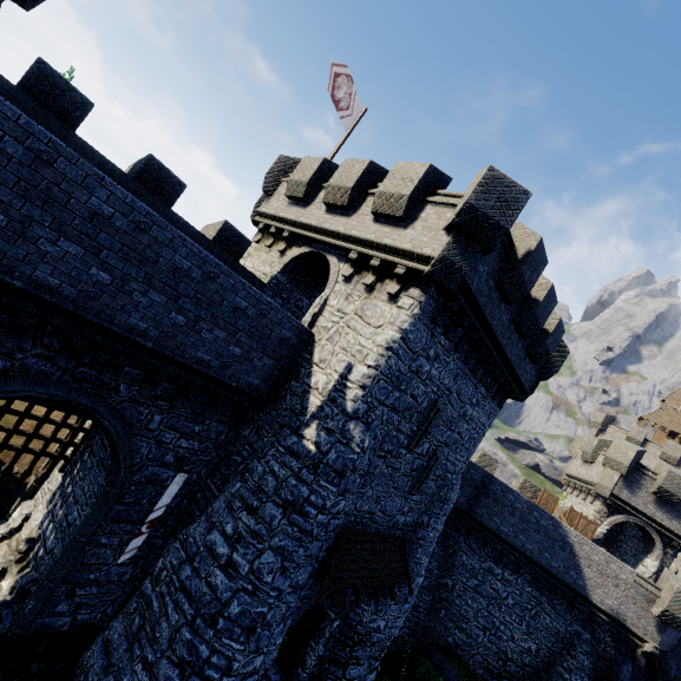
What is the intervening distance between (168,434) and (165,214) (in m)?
6.50

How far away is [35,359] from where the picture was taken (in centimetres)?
770

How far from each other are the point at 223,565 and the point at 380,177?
42.0 feet

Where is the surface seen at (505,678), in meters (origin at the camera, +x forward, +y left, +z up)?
(20.72, -8.70, -17.81)

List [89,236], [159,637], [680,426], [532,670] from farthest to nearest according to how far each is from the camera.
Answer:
[680,426] > [532,670] > [159,637] > [89,236]

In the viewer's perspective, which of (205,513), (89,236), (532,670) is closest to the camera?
(89,236)

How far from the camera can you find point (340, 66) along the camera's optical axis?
15.2 metres

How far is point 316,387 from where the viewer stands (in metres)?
11.1

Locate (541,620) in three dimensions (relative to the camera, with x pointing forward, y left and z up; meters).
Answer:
(20.99, -10.71, -14.94)

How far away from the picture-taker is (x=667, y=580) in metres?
20.2

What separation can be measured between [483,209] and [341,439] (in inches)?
275

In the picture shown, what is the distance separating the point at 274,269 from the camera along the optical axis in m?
14.6

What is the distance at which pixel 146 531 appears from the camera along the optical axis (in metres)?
10.0

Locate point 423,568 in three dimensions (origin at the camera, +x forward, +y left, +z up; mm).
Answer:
(16127, -3423, -9479)

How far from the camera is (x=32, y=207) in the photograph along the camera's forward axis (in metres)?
6.39

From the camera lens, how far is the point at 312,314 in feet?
40.1

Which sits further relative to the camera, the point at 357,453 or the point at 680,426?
the point at 680,426

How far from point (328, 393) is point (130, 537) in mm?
7169

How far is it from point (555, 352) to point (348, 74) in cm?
1504

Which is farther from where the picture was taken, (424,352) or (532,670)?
(532,670)

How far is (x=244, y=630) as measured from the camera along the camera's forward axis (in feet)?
30.0

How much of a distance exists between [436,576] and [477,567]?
248cm

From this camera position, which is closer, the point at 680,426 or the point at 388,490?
the point at 388,490
